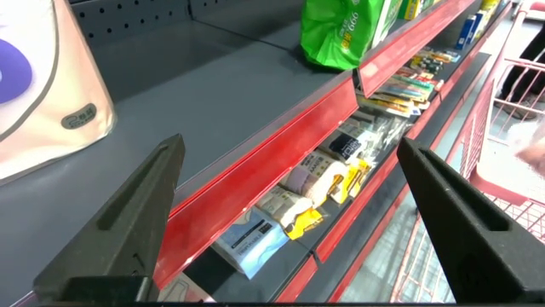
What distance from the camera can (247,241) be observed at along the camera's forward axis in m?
0.576

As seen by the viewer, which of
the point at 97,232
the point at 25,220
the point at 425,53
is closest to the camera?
the point at 97,232

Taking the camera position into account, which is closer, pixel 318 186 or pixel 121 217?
pixel 121 217

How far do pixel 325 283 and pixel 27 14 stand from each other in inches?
36.70

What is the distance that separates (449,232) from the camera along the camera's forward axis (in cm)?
9.0

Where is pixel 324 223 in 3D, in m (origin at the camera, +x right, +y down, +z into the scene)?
(0.127, 0.154, 0.657)

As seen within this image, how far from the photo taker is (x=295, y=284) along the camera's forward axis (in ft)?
1.911

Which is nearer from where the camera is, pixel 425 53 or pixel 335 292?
pixel 335 292

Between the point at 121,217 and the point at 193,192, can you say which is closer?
the point at 121,217

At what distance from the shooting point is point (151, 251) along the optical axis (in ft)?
0.305

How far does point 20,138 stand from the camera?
7.54 inches

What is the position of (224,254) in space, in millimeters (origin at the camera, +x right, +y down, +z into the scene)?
(-97, 199, 580)

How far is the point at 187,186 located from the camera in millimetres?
197

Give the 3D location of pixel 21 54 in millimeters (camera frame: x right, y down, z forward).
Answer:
(-150, -63, 167)

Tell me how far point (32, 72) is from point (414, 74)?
1222mm

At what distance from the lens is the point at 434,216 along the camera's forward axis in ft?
0.323

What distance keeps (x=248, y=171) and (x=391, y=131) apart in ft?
2.422

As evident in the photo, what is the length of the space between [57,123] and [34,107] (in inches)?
0.73

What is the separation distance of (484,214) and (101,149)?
0.254 meters

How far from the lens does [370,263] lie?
3.487 ft

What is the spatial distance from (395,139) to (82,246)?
2.915 feet

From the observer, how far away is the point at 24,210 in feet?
0.627

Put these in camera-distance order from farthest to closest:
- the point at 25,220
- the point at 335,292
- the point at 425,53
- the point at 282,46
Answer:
1. the point at 425,53
2. the point at 335,292
3. the point at 282,46
4. the point at 25,220
